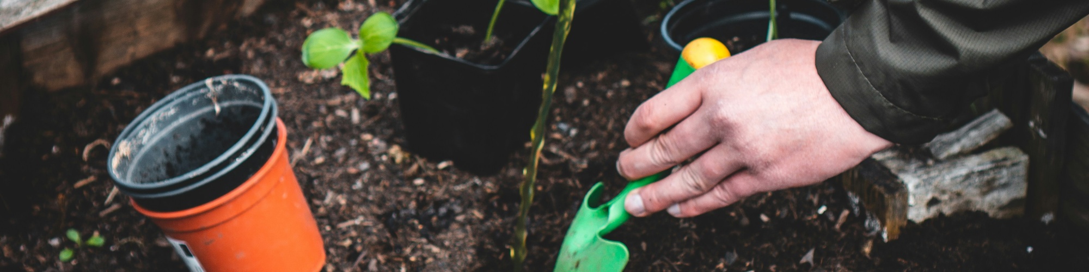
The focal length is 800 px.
How big is the black plastic nursery pot located at (195,142) along its longest side?
A: 11.6 centimetres
B: 5.6 centimetres
C: 23.8 centimetres
A
How long would a straight line from the black plastic nursery pot located at (195,142) to the wooden log piece located at (961,183) be?
A: 53.5 centimetres
B: 12.1 centimetres
C: 25.5 centimetres
D: 112.5 centimetres
A
How far does the camera sit from the wooden log piece located at (961,183)?
A: 13.0 centimetres
B: 56.7 centimetres
C: 27.1 centimetres
B
